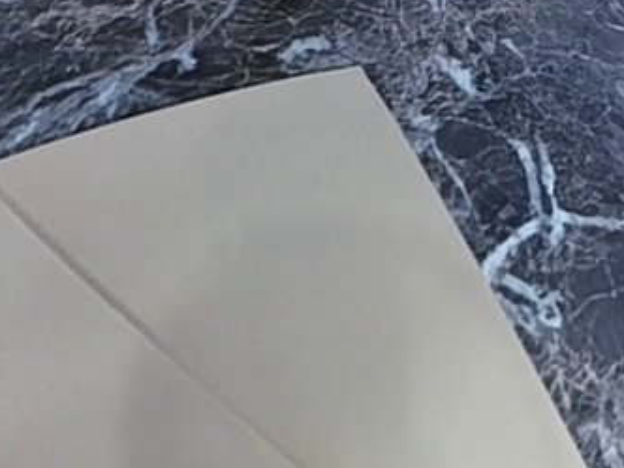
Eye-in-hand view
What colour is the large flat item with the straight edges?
It is a beige or tan colour.
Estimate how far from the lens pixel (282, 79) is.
14.7cm
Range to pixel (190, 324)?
11.4cm
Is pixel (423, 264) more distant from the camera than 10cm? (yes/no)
Yes
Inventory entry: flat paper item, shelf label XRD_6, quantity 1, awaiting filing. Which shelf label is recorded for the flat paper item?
XRD_6
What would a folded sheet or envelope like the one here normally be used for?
It is normally used for holding or protecting papers and documents.
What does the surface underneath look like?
It is a dark surface with pale, marble-like veins running across it.
